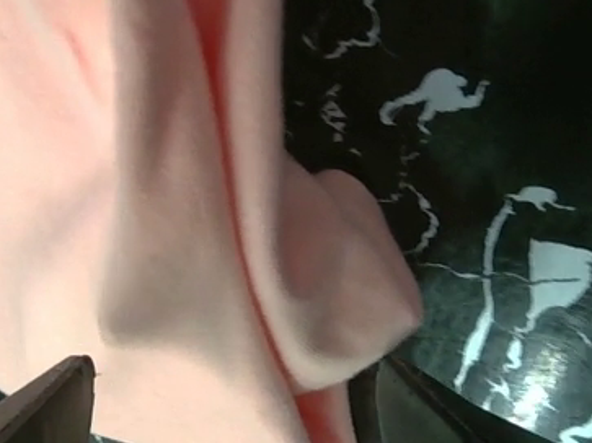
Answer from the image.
How far past the fingertips, in the pointing direction, is the pink cloth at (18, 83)? Measure in cm.

5.3cm

Does the pink cloth appear on the left or right relative to the tool tip?

left

